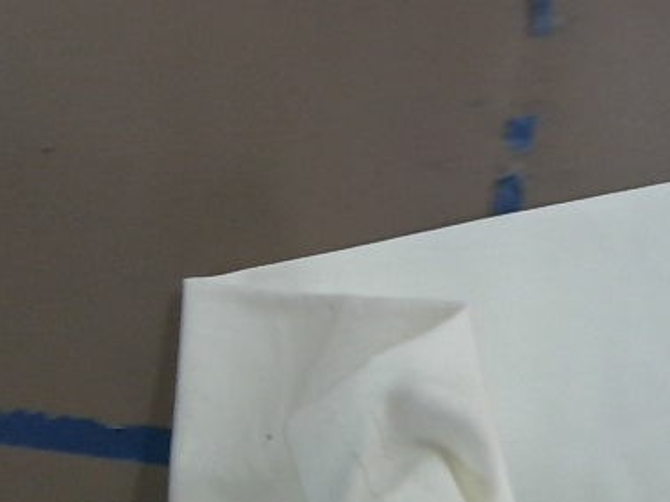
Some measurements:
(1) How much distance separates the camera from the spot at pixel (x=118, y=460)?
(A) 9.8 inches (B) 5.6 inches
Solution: A
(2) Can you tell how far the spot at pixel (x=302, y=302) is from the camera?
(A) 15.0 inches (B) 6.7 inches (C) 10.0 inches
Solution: C
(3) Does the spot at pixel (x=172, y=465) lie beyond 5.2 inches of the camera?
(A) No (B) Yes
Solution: B
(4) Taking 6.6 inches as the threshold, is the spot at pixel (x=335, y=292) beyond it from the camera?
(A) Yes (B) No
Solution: A
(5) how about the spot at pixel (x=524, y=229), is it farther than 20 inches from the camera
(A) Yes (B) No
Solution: B
